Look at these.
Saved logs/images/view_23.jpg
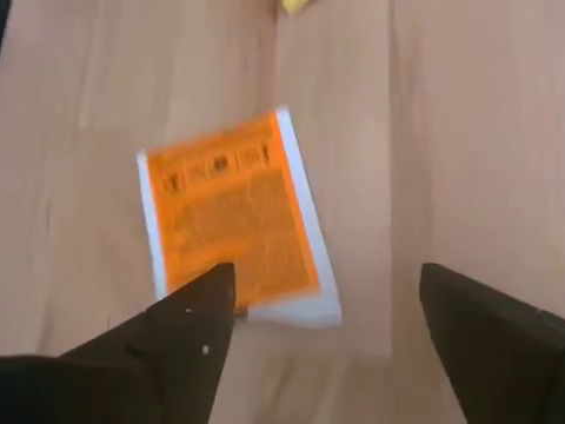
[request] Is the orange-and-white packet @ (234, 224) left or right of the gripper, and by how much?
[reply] 33 millimeters to the left
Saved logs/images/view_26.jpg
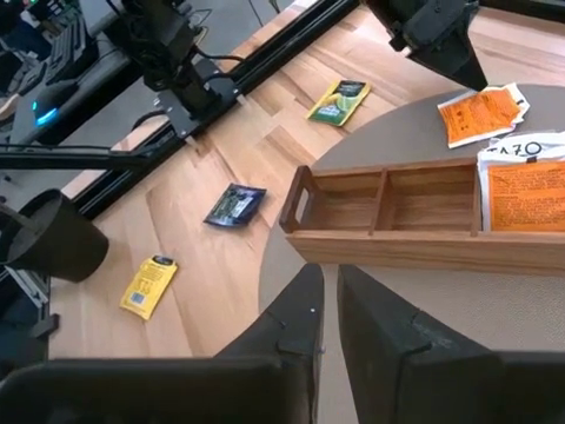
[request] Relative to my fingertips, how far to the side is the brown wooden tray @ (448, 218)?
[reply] 116 millimeters to the right
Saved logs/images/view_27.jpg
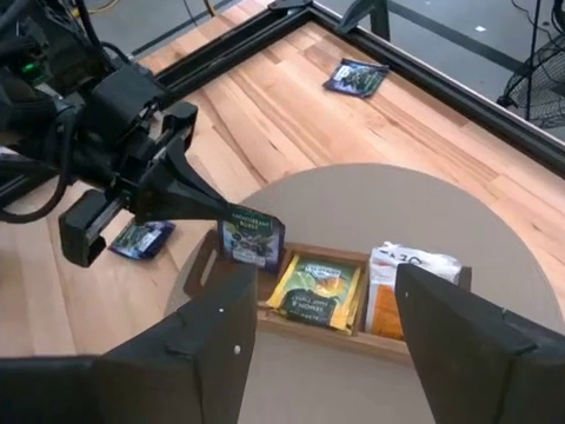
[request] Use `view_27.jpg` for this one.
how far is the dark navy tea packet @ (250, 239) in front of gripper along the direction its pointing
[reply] 221 millimeters
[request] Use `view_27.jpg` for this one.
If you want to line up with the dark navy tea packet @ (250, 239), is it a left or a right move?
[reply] left
